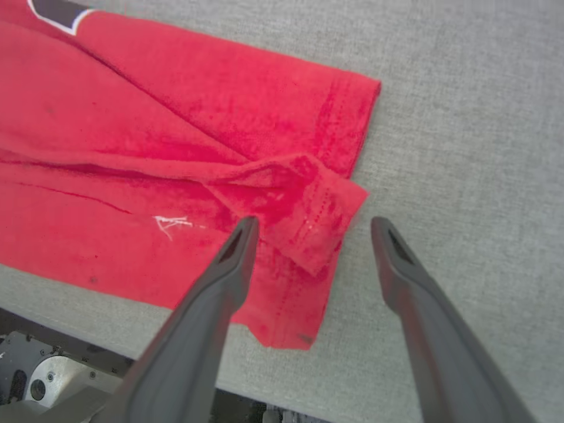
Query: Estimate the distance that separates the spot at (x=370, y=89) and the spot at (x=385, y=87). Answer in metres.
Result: Approximately 0.015 m.
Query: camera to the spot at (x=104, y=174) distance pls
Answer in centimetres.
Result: Approximately 14.9 cm.
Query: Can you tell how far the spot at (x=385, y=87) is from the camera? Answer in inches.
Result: Approximately 5.2 in.
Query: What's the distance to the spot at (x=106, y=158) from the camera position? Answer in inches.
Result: Approximately 5.7 in.
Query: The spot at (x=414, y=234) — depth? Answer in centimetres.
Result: Approximately 13.0 cm.
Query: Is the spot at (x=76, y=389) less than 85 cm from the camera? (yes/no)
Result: Yes.
